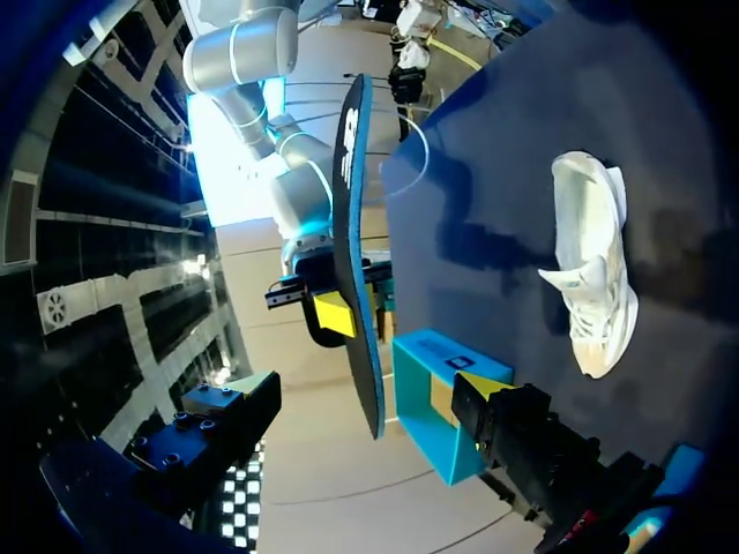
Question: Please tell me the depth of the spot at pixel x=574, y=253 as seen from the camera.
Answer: It's 20.2 centimeters away.

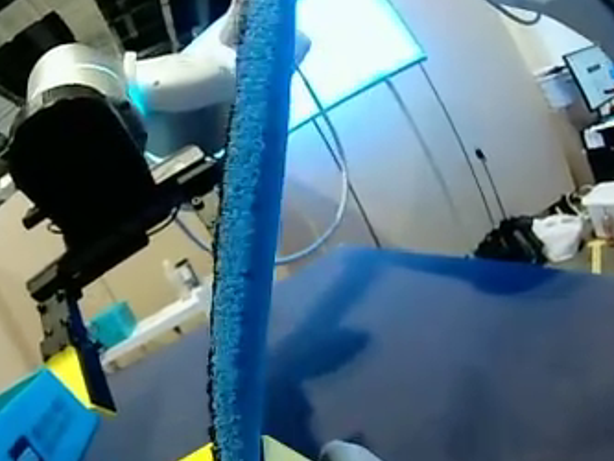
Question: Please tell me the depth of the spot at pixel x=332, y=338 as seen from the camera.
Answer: It's 49.7 centimeters away.

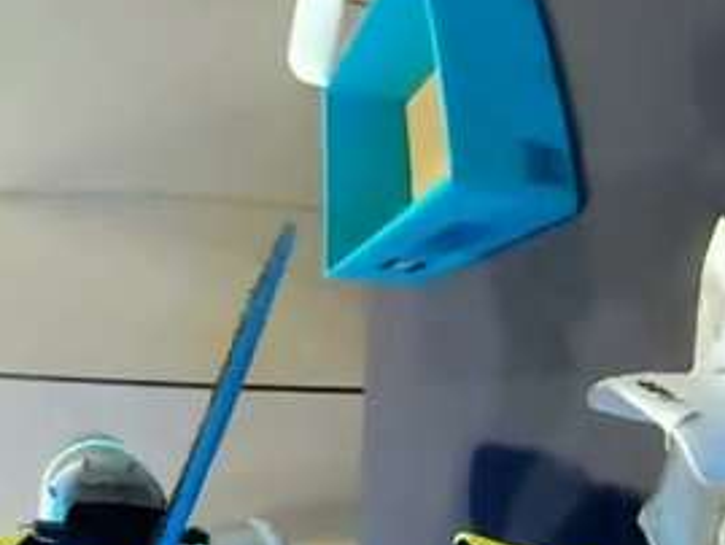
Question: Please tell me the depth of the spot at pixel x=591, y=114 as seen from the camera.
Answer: It's 48.6 centimeters away.

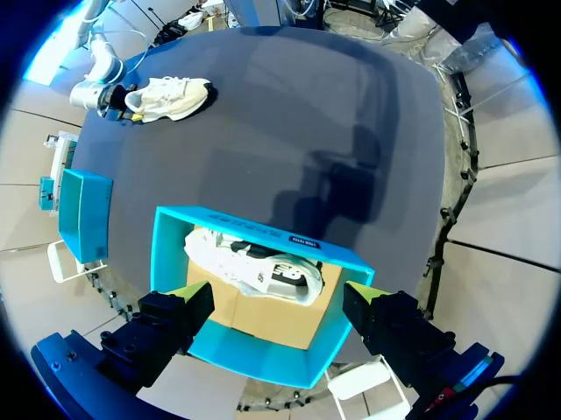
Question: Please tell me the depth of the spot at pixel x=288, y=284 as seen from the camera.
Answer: It's 34.7 centimeters away.

